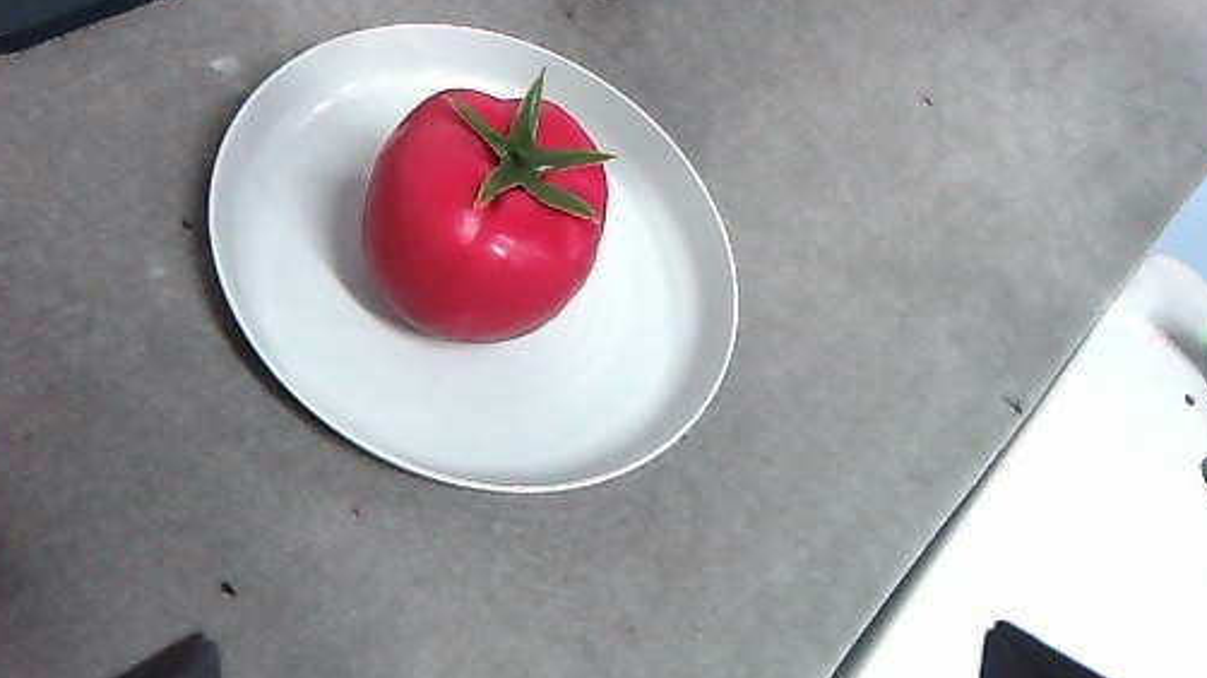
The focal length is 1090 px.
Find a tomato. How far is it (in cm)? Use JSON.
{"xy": [486, 188], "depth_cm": 32.5}
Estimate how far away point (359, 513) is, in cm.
33.6
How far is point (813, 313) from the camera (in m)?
0.442
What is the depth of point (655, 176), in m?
0.427
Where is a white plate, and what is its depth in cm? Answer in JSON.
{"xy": [556, 407], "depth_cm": 37.4}
